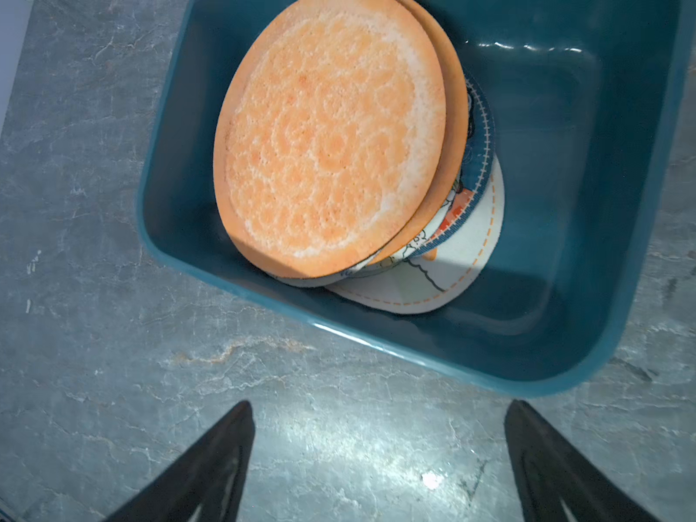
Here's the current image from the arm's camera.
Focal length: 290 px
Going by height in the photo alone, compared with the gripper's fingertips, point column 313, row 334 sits higher.
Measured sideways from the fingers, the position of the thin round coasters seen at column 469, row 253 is 7 cm right.
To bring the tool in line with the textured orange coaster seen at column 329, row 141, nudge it left.
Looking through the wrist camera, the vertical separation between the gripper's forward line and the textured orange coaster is 6 cm up.
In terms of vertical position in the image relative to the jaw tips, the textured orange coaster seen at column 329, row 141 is further up.
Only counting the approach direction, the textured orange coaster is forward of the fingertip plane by 17 cm.
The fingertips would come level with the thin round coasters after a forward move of 14 cm.
